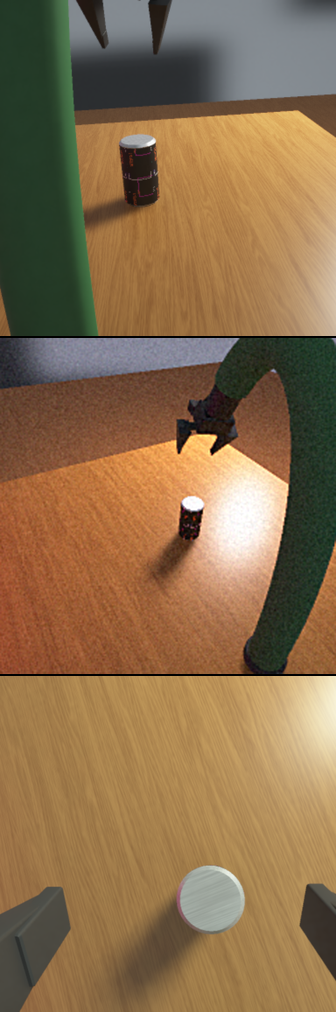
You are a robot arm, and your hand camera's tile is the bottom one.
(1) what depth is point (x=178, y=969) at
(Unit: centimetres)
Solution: approx. 36.1 centimetres
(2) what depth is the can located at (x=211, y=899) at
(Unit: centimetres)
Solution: approx. 24.2 centimetres
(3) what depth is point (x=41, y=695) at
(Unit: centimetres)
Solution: approx. 44.0 centimetres
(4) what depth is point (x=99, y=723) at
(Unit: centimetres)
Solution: approx. 41.6 centimetres
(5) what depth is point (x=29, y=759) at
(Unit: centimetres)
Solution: approx. 43.5 centimetres
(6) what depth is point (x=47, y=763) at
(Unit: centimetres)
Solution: approx. 42.8 centimetres
